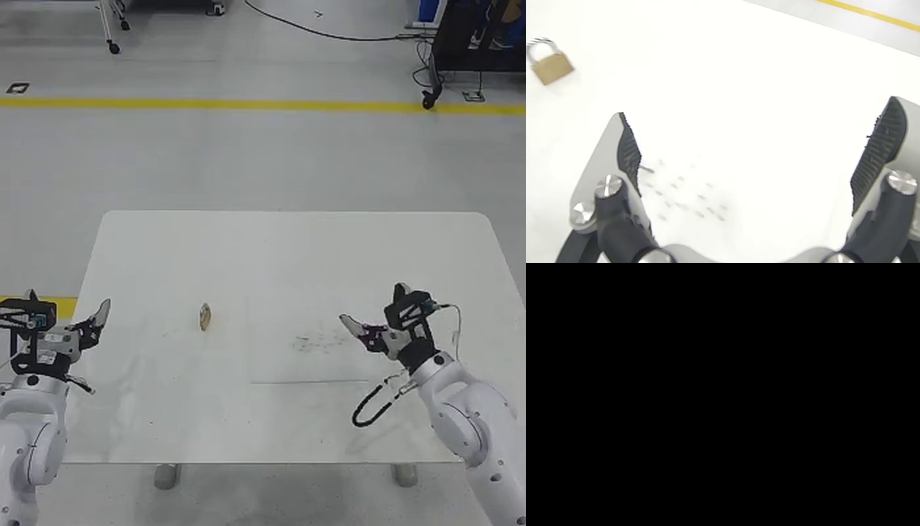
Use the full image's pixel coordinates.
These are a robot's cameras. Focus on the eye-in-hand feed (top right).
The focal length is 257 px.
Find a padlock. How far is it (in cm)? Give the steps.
Location: (548, 67)
Edge pixels: (531, 70), (559, 50)
Apparent size = √((559 − 531)² + (70 − 50)²) = 34 px
Actual size ≈ 4.4 cm
Distance from the camera = focal length × actual size / apparent size = 257 × 4.4 / 34 = 33.3 cm
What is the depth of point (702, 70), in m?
0.367
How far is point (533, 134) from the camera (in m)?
0.291
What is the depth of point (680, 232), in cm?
22.5
